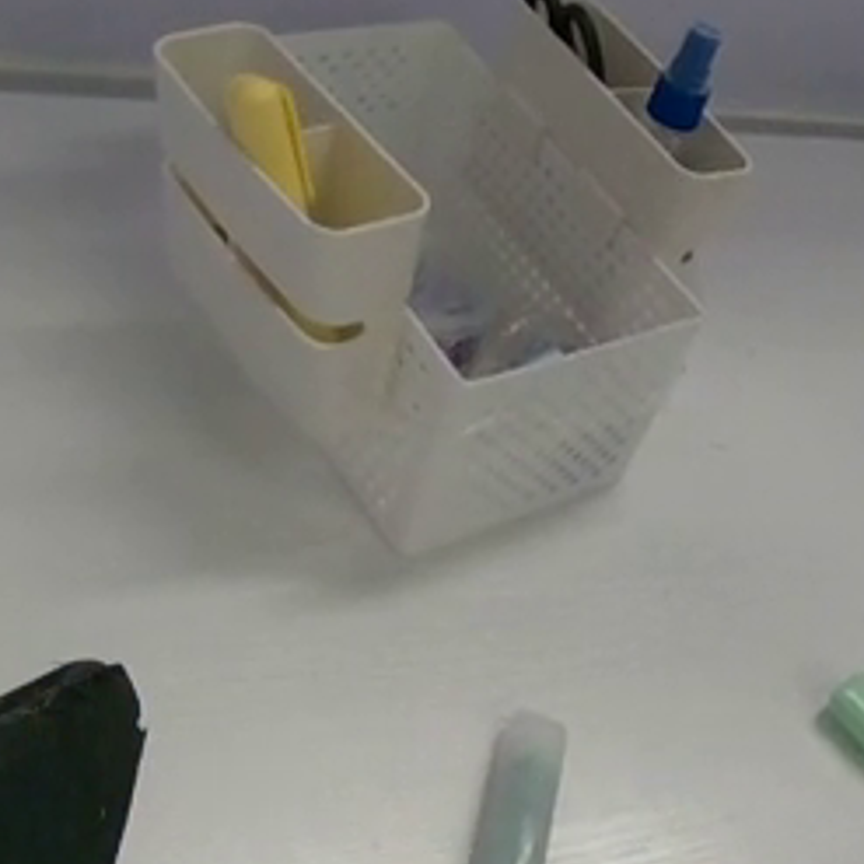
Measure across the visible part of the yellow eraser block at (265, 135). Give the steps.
True span: about 3.5 cm
Edge pixels: (252, 75), (277, 188)
Apparent span = sqrt((277 - 252)^2 + (188 - 75)^2) = 116 px
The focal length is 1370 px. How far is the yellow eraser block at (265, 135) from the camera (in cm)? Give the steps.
Distance from the camera = focal length * true span / apparent span = 1370 * 3.5 / 116 = 41.3 cm
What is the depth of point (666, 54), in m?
0.816
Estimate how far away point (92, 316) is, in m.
0.567
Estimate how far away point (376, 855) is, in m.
0.456
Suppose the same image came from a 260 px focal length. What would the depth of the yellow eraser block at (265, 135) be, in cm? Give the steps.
Distance from the camera = focal length * true span / apparent span = 260 * 3.5 / 116 = 7.8 cm
